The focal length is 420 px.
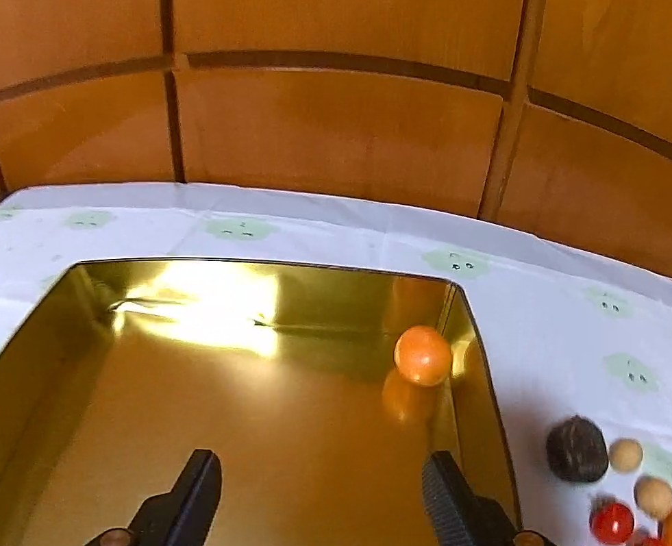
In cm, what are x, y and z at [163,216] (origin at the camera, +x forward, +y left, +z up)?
(42.1, 18.2, 6.5)

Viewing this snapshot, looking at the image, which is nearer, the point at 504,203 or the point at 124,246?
the point at 124,246

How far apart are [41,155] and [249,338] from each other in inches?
20.38

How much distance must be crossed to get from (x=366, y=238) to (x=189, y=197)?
210mm

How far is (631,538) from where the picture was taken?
0.17 m

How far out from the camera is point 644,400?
26.7cm

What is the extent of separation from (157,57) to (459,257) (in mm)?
412

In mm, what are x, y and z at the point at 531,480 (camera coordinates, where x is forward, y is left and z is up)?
(207, -118, -117)

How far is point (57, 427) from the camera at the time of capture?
0.21 metres

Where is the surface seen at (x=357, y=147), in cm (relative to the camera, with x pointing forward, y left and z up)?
(46.1, -2.5, 14.2)

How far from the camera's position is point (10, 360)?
0.650 feet

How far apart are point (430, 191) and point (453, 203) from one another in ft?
0.10

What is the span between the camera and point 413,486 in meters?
0.20

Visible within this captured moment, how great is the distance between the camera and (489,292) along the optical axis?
352mm

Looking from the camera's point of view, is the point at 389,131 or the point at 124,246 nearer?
the point at 124,246

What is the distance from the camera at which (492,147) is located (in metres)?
0.43

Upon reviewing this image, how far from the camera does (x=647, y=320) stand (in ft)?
1.16

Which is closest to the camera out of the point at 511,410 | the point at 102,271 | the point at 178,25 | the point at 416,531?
the point at 416,531

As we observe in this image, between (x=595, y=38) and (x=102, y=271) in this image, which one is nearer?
(x=102, y=271)

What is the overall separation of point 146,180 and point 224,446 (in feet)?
1.42

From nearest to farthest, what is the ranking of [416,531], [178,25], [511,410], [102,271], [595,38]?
[416,531] < [511,410] < [102,271] < [595,38] < [178,25]

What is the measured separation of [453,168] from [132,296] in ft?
1.16

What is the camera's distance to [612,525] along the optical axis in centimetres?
16.4
